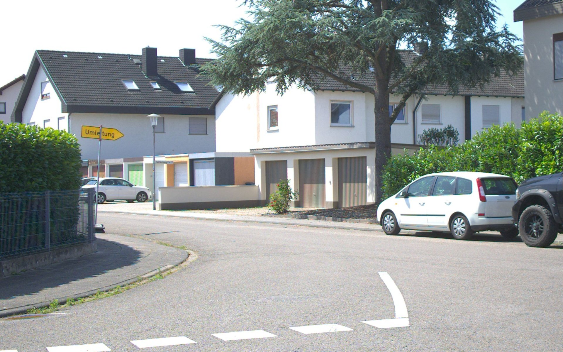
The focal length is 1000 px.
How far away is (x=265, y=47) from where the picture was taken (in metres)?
33.7

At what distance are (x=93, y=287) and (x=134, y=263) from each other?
3367 millimetres

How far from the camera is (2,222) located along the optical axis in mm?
15454

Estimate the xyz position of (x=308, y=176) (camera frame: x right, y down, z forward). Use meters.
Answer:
(1.27, 0.17, 44.76)

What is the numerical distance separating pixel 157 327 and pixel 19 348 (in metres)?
1.62

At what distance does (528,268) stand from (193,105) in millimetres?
58082

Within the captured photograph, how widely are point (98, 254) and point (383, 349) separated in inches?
463

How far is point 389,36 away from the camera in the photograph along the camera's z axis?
33.5 m

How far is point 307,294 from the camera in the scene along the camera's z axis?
1282 cm

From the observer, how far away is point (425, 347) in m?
8.43

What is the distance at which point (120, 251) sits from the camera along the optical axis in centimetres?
1986

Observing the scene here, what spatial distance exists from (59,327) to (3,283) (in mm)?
4569

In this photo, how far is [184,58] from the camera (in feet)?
258

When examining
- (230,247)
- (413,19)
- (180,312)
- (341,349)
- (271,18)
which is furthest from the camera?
(271,18)

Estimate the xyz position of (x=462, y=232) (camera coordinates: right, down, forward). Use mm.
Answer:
(4240, 1383, 23304)

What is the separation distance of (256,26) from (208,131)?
1586 inches

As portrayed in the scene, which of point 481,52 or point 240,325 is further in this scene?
point 481,52

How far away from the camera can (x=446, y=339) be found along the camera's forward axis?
29.0ft

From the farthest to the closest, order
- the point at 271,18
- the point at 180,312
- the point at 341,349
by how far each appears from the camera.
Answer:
1. the point at 271,18
2. the point at 180,312
3. the point at 341,349

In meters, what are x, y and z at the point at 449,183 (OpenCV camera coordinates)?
(4.07, 0.25, 24.05)

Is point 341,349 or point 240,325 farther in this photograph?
point 240,325

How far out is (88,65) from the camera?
239 ft

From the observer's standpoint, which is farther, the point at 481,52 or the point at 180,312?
the point at 481,52
